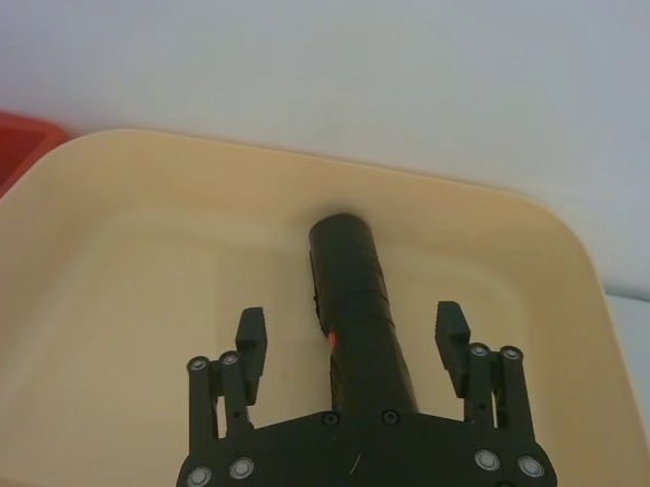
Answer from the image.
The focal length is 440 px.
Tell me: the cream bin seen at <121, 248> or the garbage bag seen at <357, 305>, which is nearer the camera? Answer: garbage bag
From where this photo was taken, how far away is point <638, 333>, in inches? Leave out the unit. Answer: 12.0
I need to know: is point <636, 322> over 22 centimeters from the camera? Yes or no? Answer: yes
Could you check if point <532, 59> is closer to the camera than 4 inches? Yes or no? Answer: no
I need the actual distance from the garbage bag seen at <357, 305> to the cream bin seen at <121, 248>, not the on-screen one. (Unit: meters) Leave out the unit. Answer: 0.189
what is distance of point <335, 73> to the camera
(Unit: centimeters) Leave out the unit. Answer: 26.0
